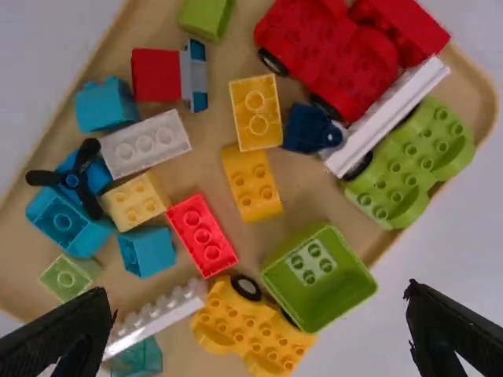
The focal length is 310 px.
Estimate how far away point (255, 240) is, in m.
0.258
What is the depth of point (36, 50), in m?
0.226
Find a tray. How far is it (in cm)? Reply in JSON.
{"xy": [145, 23], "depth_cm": 22.1}
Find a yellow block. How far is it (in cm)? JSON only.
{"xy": [254, 94], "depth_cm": 21.1}
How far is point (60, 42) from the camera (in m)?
0.225
